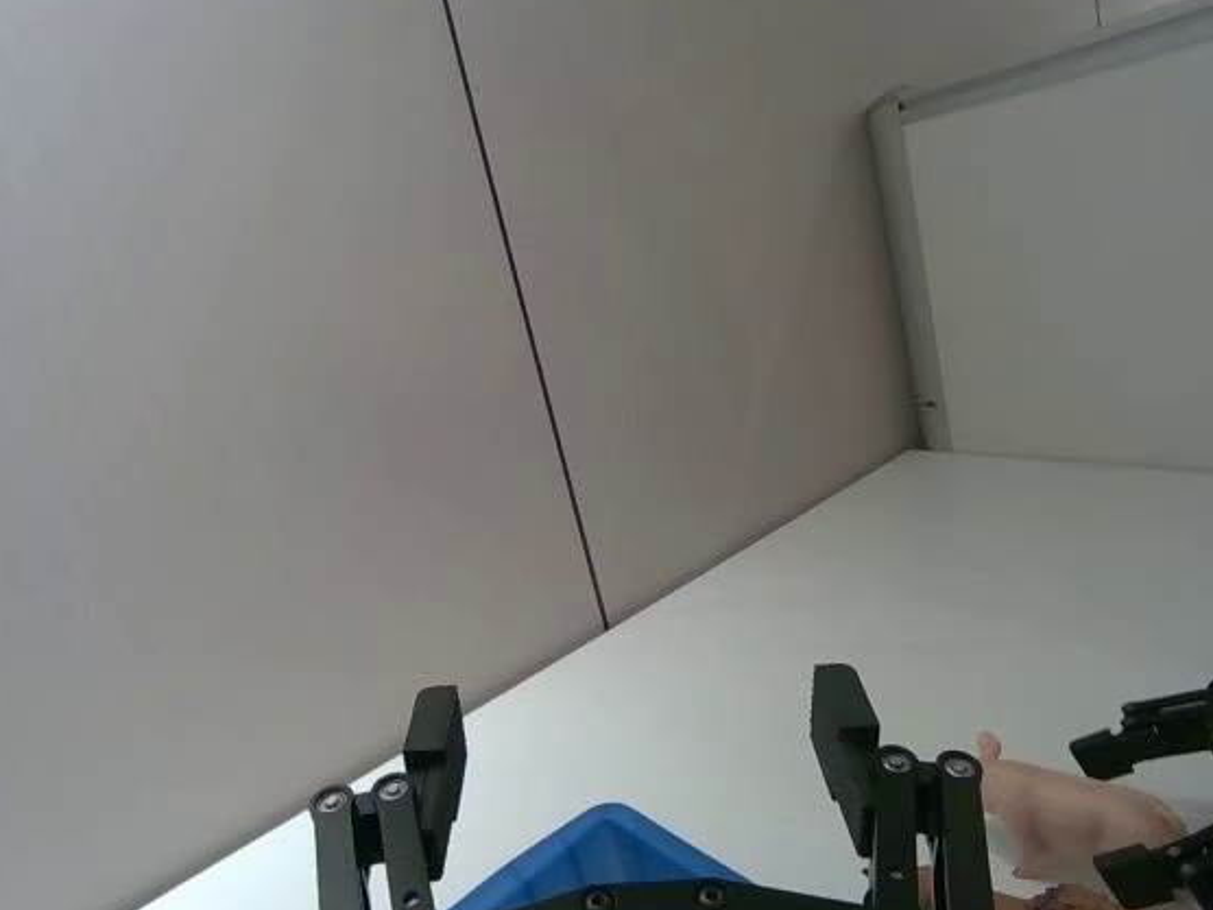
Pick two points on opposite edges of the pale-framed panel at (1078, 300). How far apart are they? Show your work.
Real span ≈ 33.2 cm
Edge pixels: (1078, 49), (1078, 459)
Span in pixels = 459 − 49 = 410 px
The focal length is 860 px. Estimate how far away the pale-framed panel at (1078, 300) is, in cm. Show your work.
Distance = focal length × real span / span in pixels = 860 × 33.2 / 410 = 69.6 cm
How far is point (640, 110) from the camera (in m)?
0.65
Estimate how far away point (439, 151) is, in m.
0.56
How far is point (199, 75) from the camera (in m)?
0.47
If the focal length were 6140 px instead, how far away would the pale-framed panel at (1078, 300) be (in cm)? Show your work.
Distance = focal length × real span / span in pixels = 6140 × 33.2 / 410 = 497.2 cm
